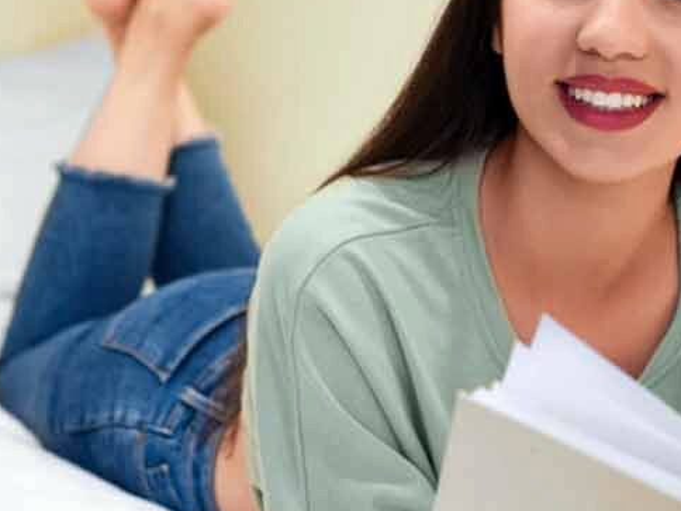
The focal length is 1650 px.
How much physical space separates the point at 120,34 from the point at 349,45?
25.6 inches

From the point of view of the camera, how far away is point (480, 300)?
3.83 feet

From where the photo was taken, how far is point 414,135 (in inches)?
48.9

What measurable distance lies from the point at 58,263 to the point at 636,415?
142 cm

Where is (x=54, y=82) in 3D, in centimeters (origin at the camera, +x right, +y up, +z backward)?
(-49, 29, -280)

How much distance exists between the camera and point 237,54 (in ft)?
10.4

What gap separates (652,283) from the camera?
4.07 ft

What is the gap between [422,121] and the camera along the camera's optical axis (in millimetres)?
1242

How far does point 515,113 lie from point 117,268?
100 centimetres

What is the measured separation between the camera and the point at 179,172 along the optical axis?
2.32 meters

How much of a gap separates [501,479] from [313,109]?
7.85ft

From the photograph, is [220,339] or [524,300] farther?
[220,339]

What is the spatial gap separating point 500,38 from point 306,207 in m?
0.19

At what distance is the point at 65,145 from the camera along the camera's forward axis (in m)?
2.68

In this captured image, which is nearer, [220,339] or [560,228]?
[560,228]

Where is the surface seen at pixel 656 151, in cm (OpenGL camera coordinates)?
(21, 7, -109)

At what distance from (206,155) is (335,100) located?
78 centimetres

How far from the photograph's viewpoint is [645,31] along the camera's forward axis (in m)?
1.05

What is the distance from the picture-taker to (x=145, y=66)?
229cm

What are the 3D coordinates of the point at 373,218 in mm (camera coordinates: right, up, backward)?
(23, 26, -1164)
